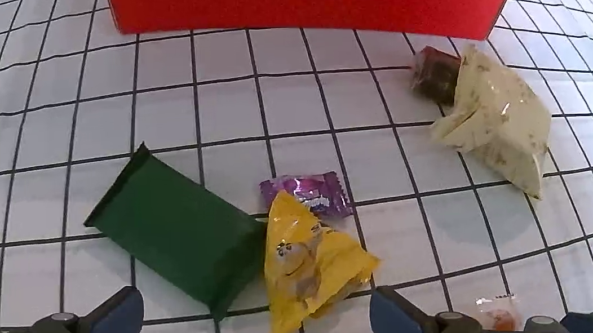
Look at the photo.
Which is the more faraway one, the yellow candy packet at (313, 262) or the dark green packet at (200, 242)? the dark green packet
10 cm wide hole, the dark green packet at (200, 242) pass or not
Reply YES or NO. YES
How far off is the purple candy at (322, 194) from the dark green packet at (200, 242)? 6.7 cm
